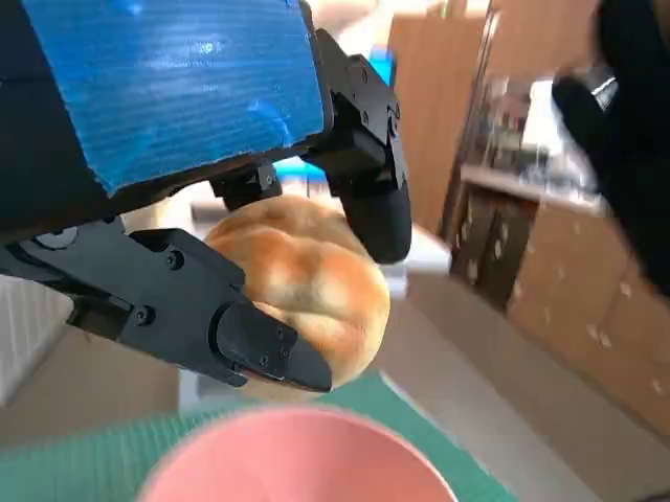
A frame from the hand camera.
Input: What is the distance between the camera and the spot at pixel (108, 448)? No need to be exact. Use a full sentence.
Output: Relative to the camera, the spot at pixel (108, 448) sits at a depth of 38 cm.
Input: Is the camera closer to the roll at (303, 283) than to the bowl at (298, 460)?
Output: Yes.
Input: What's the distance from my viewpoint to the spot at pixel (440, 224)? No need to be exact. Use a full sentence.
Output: The depth at the spot at pixel (440, 224) is 344 cm.
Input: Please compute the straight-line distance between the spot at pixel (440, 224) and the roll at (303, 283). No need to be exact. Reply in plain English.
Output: Straight-line distance, the spot at pixel (440, 224) to the roll at (303, 283): 344 cm.
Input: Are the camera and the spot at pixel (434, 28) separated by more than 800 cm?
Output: No.
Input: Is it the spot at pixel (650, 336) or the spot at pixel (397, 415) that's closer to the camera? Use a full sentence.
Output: The spot at pixel (650, 336) and the spot at pixel (397, 415) differ in depth, and the closer of them is the spot at pixel (397, 415).
